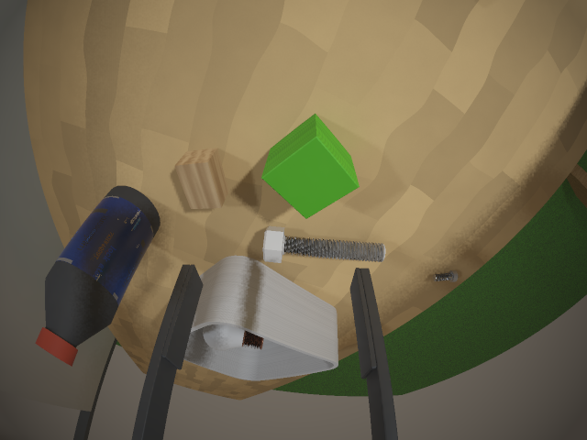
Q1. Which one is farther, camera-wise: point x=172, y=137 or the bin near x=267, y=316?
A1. The bin near x=267, y=316

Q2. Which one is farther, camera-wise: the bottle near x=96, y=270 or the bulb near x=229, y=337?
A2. The bulb

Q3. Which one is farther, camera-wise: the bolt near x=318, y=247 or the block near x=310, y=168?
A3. The bolt

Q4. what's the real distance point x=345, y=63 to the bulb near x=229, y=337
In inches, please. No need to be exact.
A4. 12 inches

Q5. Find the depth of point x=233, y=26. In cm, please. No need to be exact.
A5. 11 centimetres

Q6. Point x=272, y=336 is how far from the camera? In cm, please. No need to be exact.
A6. 20 centimetres

